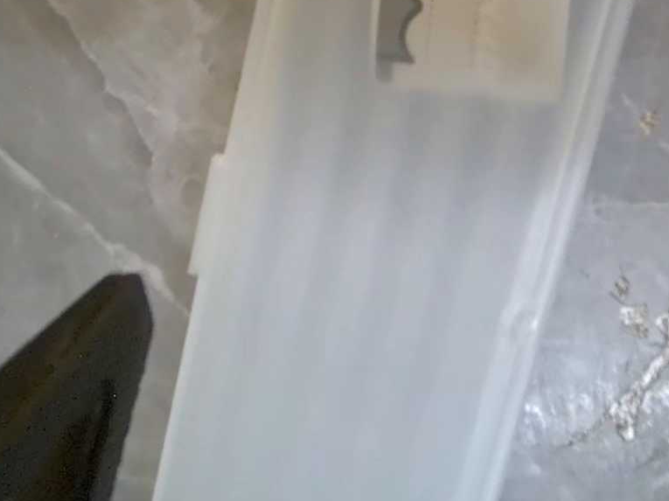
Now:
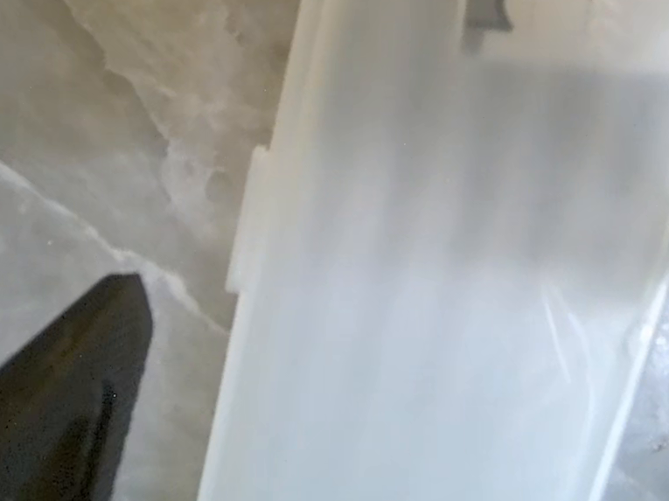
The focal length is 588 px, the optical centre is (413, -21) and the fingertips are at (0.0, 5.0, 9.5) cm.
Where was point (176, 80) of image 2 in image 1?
[160, 102]
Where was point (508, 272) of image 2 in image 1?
[423, 273]
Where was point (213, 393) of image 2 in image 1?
[175, 369]
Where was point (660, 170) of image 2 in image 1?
[544, 185]
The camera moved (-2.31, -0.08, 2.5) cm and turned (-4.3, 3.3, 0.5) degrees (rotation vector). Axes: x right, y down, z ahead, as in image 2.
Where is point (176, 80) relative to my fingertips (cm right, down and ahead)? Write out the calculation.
Match in image 1: (160, 102)
Lens distortion: small
With the camera's turn undone = (160, 102) rotated by (4.3, -3.3, -0.5) degrees = (123, 62)
Disparity in x = 123 - 176 = -53 px
Pixels from centre = 123 - 413 = -290 px
Depth = (focal length * move right - pixels from centre * move ahead) / disparity = (588 * (-2.31) - (-290) * 2.5) / (-53) = (-1358.28 - (-725)) / (-53) = -633.28 / (-53) = 11.9 cm
Right of the camera = (x - centre x) * depth / focal length = (176 - 413) * 11.9 / 588 = -4.8 cm
Down from the camera = (y - centre y) * depth / focal length = (80 - (-21)) * 11.9 / 588 = 2.0 cm
From the fingertips = (right, down, depth) - fingertips = (-4.8, 2.0, 11.9) - (0.0, 5.0, 9.5) = (-4.8, -3.0, 2.4) cm
Would the fingertips close on that exact spot? no
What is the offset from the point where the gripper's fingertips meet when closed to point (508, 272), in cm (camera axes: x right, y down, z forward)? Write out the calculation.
Match in image 1: (423, 273)
Lens distortion: small
With the camera's turn undone = (423, 273) rotated by (4.3, -3.3, -0.5) degrees = (392, 220)
Disparity in x = 392 - 508 = -116 px
Pixels from centre = 392 - 413 = -21 px
Depth = (focal length * move right - pixels from centre * move ahead) / disparity = (588 * (-2.31) - (-21) * 2.5) / (-116) = (-1358.28 - (-52.5)) / (-116) = -1305.78 / (-116) = 11.3 cm
Right of the camera ~ 1.8 cm
Down from the camera ~ 5.3 cm
From the fingertips = (right, down, depth) - fingertips = (1.8, 5.3, 11.3) - (0.0, 5.0, 9.5) = (1.8, 0.3, 1.8) cm
Would the fingertips close on that exact spot? maybe
